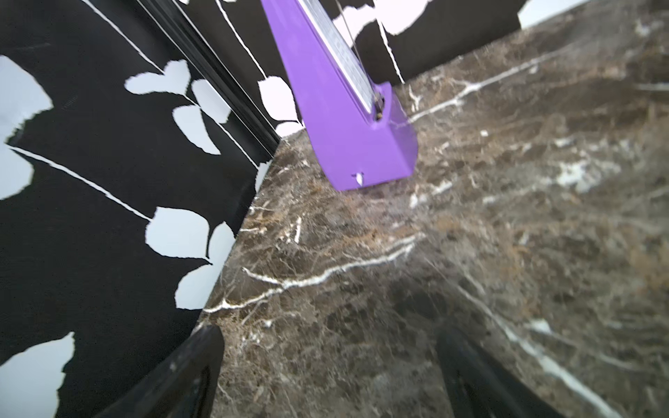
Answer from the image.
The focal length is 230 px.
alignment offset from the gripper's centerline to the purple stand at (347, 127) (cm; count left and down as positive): [-2.0, -4.3]
